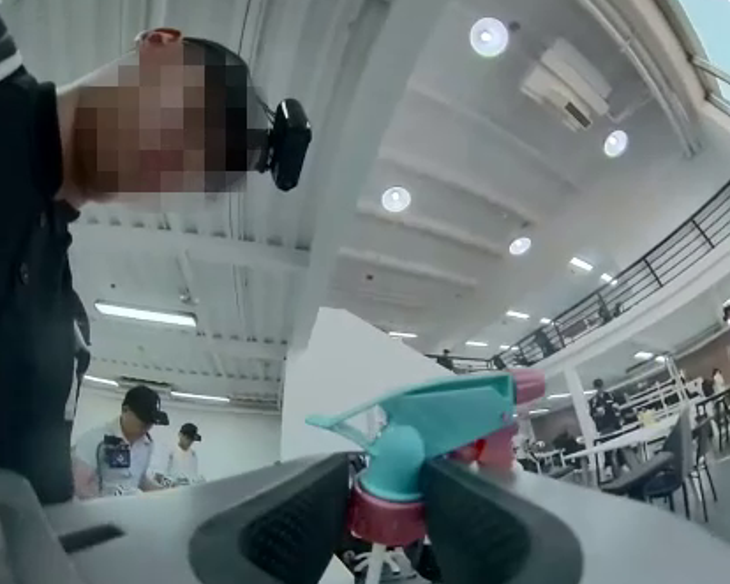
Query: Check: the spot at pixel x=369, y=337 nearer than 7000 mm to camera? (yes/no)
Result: Yes
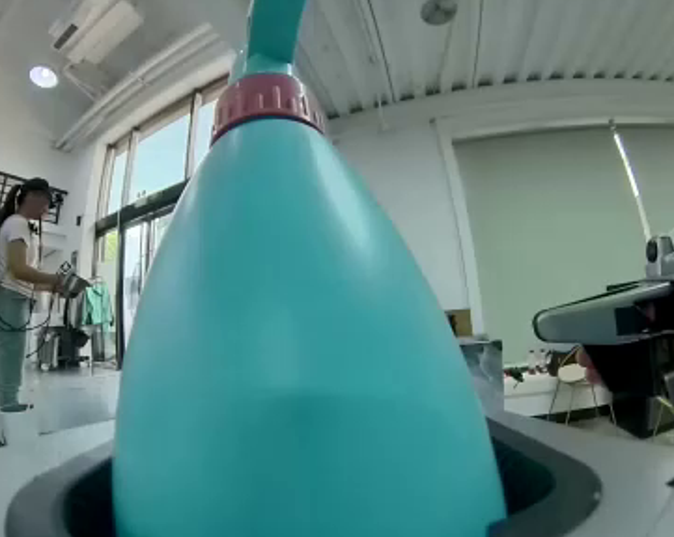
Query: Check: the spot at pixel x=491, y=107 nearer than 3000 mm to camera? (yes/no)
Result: Yes
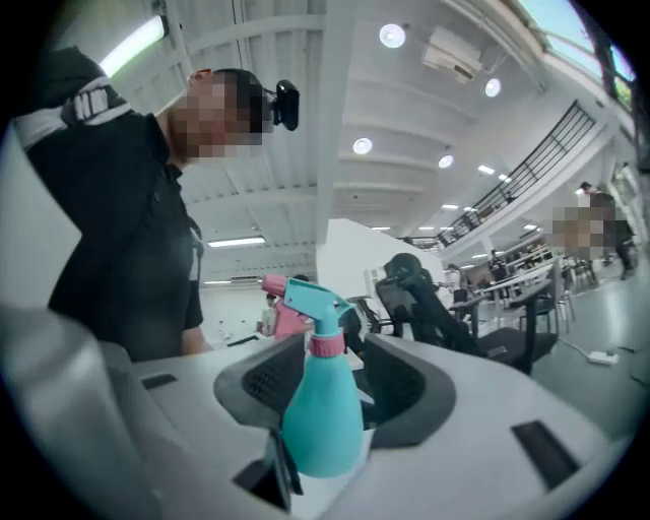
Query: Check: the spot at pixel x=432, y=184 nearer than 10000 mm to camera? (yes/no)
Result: Yes
